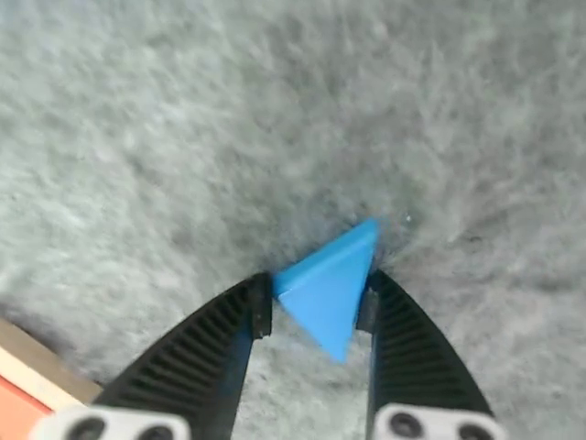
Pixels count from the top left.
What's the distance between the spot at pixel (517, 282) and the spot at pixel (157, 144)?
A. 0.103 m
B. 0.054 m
A
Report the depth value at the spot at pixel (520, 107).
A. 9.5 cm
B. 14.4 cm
A
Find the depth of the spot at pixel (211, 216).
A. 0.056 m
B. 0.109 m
B
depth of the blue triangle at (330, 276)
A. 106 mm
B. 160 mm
A
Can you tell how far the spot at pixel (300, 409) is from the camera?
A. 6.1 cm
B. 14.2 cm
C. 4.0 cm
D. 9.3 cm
B
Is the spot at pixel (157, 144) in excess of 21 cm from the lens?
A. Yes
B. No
B
